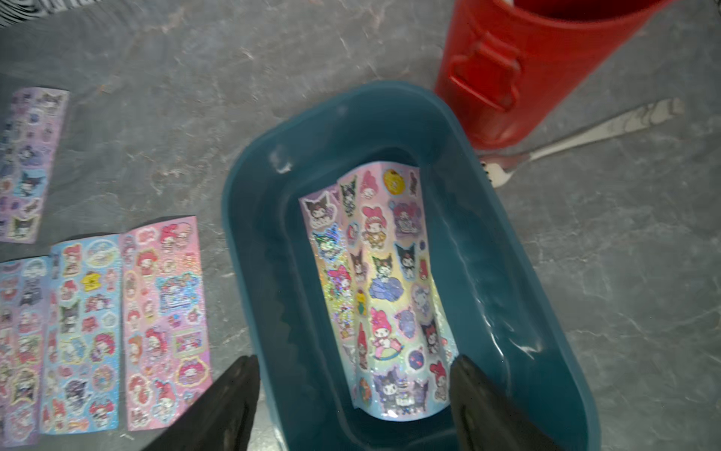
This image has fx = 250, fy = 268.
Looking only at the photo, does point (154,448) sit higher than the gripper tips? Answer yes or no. No.
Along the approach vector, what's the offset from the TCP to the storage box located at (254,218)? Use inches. About 4.4 in, forward only.
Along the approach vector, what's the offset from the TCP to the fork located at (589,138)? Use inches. About 5.9 in, forward only.
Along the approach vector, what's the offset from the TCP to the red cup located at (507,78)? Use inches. About 3.5 in, forward only.
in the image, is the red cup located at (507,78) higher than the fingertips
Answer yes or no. Yes.
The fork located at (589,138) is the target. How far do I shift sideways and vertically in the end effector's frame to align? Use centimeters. To line the gripper up with the fork located at (589,138) in its own frame, it should move 18.8 cm right and 5.6 cm up.
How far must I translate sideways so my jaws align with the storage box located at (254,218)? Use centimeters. Close to 7.8 cm left.
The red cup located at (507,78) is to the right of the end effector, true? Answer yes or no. yes
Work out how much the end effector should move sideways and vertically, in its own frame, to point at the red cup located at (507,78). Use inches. Aligning the claw with the red cup located at (507,78) in the gripper frame takes 3.2 in right and 3.7 in up.
